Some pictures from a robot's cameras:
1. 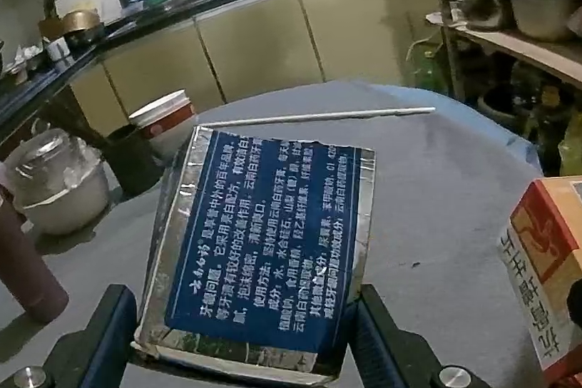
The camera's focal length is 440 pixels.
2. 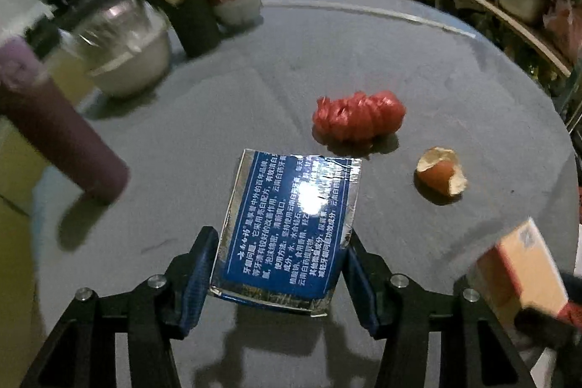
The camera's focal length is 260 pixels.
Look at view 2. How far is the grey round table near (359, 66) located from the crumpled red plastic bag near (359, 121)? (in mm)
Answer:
141 mm
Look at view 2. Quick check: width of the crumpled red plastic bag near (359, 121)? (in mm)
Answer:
Best guess: 47 mm.
